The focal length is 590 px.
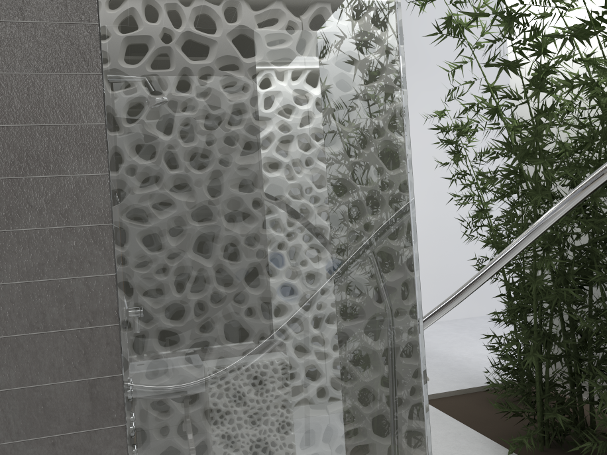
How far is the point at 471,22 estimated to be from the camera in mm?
4245

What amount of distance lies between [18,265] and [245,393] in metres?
0.69

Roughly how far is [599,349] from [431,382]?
77.9 inches

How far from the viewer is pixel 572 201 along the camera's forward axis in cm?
231

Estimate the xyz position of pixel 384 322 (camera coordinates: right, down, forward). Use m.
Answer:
(0.24, 0.29, 1.77)

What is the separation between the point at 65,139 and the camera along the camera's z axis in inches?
60.2

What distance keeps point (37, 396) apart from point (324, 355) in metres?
0.77

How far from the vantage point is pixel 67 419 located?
1.52m

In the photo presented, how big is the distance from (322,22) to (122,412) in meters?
1.23

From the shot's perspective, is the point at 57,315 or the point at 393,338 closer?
the point at 57,315

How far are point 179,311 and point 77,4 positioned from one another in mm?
858

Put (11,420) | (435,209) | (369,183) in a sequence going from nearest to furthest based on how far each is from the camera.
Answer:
(11,420) < (369,183) < (435,209)

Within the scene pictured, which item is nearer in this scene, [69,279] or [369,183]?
[69,279]

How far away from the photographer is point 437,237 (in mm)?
9537

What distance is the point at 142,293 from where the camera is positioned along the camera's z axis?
1.58 metres

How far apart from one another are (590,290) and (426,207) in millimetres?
5243

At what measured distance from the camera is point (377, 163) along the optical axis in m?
1.77

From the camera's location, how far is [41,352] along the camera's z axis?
151cm

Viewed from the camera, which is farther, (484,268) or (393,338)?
(484,268)

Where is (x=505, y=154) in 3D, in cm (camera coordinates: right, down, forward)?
(165, -59, 478)

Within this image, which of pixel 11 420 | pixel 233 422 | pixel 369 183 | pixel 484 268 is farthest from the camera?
pixel 484 268

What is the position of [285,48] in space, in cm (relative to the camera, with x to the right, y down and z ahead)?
(-5, -52, 170)

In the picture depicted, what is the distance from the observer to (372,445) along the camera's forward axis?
69.0 inches
